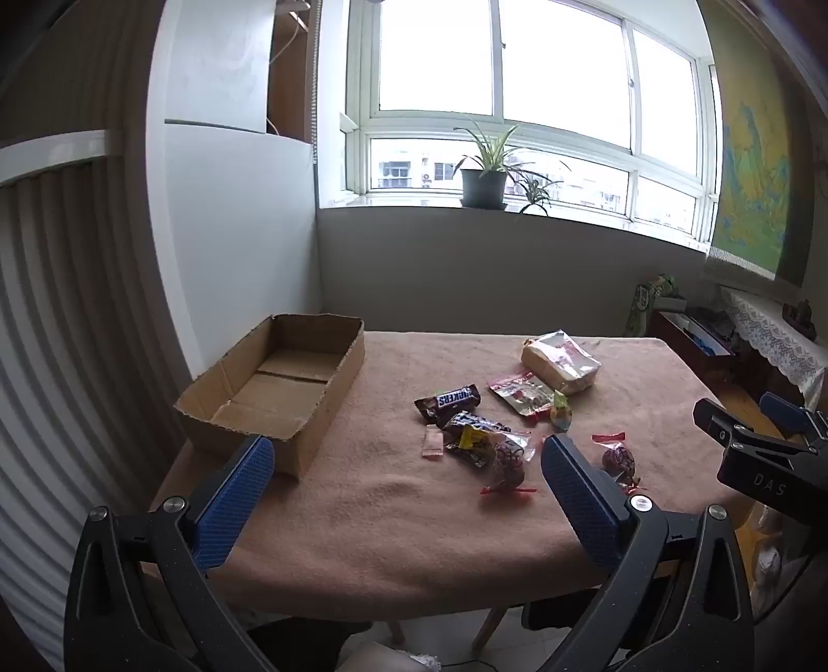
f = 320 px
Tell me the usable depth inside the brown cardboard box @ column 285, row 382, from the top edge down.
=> ~0.06 m
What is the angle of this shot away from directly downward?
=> ~62 deg
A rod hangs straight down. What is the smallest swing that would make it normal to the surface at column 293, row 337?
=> ~81 deg
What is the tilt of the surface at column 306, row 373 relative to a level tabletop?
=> ~2 deg
